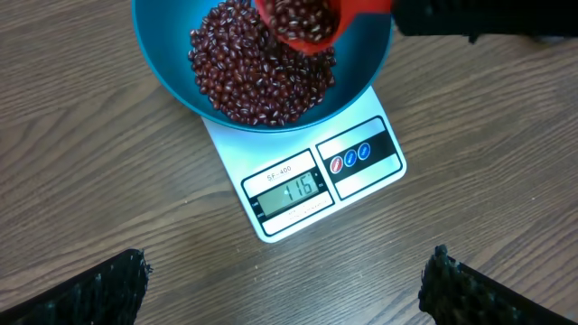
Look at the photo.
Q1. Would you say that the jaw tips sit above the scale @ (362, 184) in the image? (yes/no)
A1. no

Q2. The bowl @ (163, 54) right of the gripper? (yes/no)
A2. no

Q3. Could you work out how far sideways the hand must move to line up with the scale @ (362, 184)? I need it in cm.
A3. 6.7 cm right

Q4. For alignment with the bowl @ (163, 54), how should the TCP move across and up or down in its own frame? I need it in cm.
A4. 8.6 cm left; 5.1 cm up

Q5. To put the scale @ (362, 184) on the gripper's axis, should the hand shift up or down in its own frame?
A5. down

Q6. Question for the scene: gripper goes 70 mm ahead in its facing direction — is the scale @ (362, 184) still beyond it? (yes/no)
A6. yes

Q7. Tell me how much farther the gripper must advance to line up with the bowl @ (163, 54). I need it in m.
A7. 0.141 m

